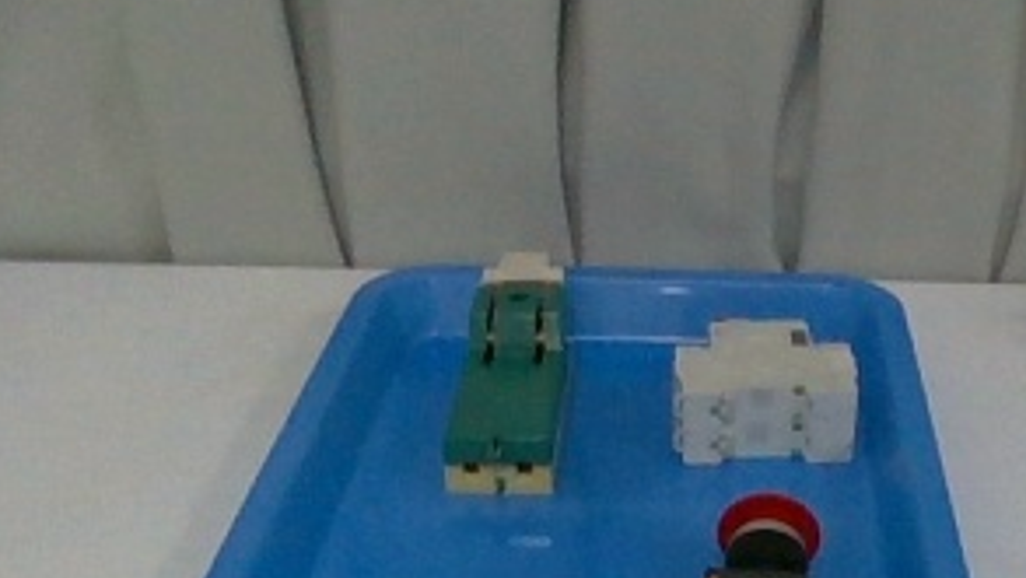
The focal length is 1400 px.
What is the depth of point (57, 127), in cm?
70.5
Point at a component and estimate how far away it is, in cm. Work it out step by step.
Pixel: (758, 390)
Endpoints: (674, 392), (856, 392)
Apparent size = 856 - 674 = 182 px
True size ~ 7.6 cm
Distance from the camera = focal length * true size / apparent size = 1400 * 7.6 / 182 = 58.5 cm
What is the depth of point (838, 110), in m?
0.687
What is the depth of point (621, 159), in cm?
71.0
